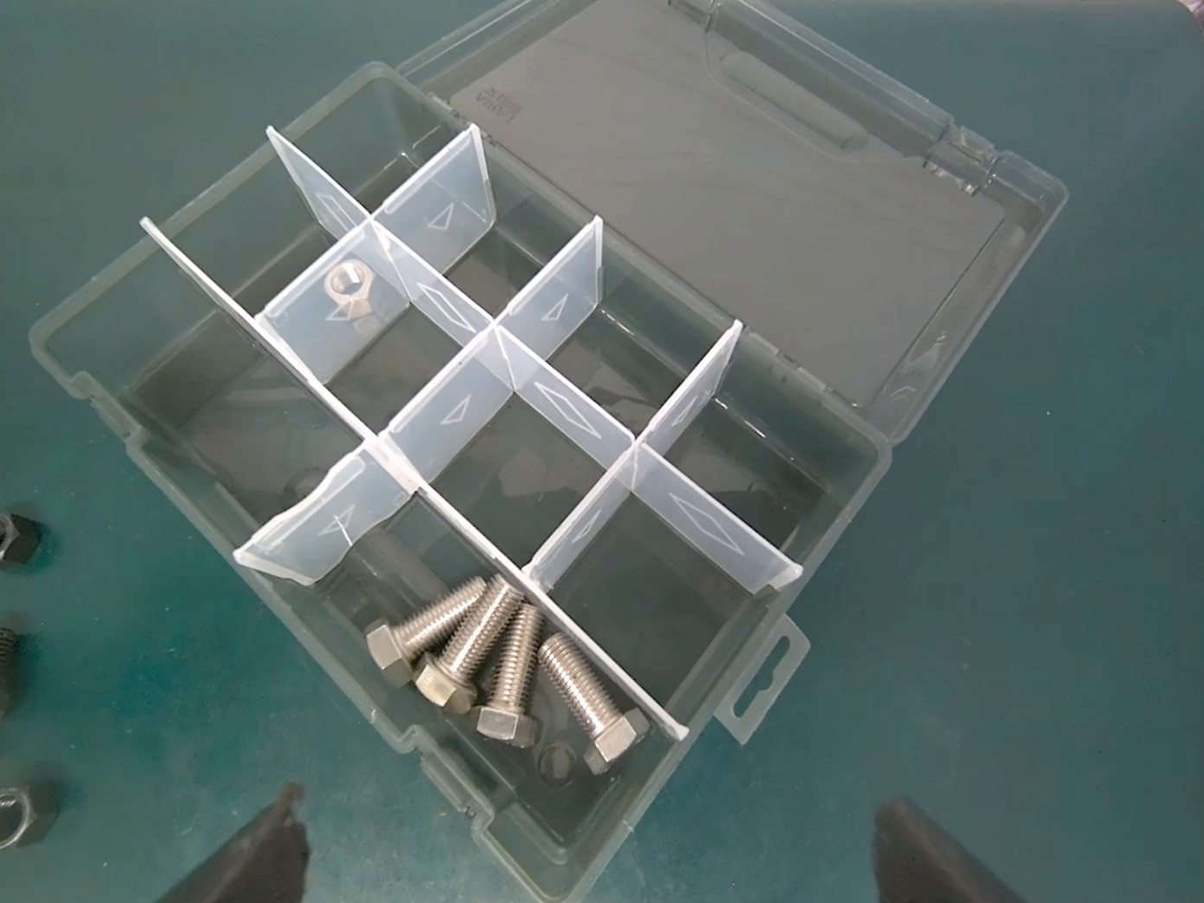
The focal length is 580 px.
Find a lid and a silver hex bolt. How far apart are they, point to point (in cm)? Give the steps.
Lid: pixel (789, 179), depth ≈ 32.8 cm
Silver hex bolt: pixel (616, 728), depth ≈ 22.2 cm
Gap across the image ≈ 27.1 cm
Depth gap = 32.8 - 22.2 = 10.6 cm
Distance = √(gap across the image² + depth gap²) = √(27.1² + 10.6²) = 29.1 cm
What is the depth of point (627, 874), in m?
0.23
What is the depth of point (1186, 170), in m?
0.33
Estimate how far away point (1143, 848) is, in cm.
22.9
